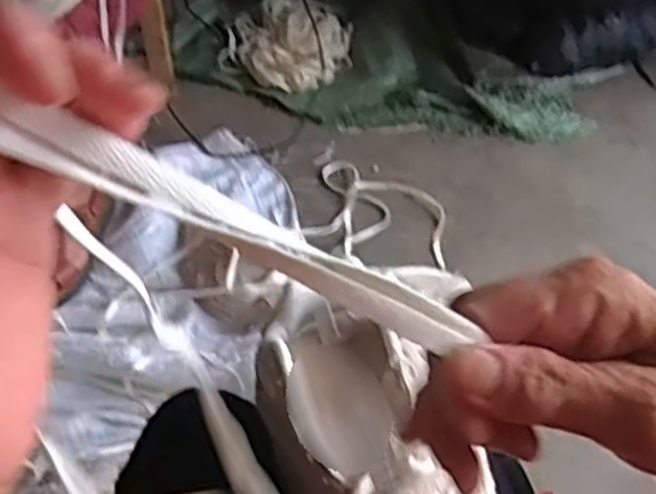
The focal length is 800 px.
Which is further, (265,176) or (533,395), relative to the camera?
(265,176)

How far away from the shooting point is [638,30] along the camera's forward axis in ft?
5.593

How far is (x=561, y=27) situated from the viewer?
163.7 cm

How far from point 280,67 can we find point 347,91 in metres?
0.154

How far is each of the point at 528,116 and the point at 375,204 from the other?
399mm

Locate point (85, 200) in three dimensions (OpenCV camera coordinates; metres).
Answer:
(-0.416, -0.080, 1.357)

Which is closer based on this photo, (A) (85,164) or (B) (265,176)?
(A) (85,164)

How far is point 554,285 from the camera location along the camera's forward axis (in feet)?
0.810

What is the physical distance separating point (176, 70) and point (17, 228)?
1.548 m

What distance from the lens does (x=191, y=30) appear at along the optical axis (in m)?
1.838

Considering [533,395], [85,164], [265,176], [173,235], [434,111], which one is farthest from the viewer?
[434,111]

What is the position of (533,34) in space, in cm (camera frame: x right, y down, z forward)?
(41.7, -43.2, 166.6)

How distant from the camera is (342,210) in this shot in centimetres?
145.5

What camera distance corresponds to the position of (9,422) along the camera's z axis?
0.502ft

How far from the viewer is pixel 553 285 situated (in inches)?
9.72

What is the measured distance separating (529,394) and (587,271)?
1.82 inches

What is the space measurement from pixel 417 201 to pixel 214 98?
50.7cm

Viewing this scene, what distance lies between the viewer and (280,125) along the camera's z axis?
161.0cm

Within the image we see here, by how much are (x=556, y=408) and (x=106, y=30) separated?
1015 millimetres

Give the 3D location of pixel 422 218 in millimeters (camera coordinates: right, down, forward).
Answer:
(167, -50, 1446)

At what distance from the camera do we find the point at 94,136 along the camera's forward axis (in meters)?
0.192

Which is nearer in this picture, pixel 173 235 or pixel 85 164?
pixel 85 164

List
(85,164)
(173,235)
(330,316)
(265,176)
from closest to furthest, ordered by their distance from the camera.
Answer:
(85,164) → (330,316) → (173,235) → (265,176)
